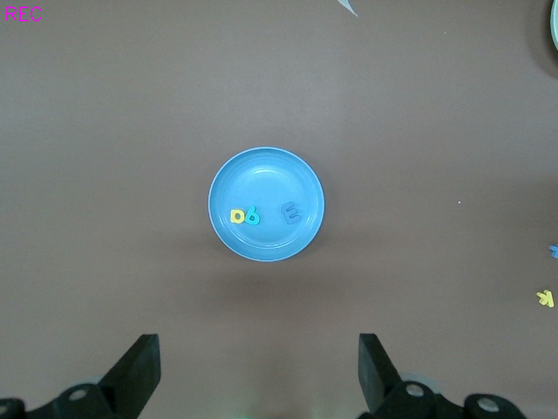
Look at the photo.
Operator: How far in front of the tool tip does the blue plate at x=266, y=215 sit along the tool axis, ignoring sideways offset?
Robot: About 43.6 cm.
